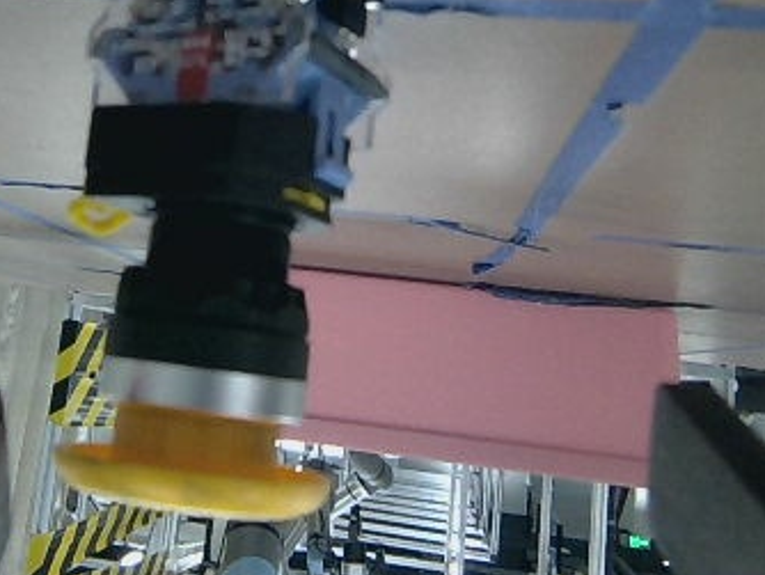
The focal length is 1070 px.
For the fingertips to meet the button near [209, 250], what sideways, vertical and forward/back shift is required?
left by 17 mm / up by 22 mm / back by 1 mm
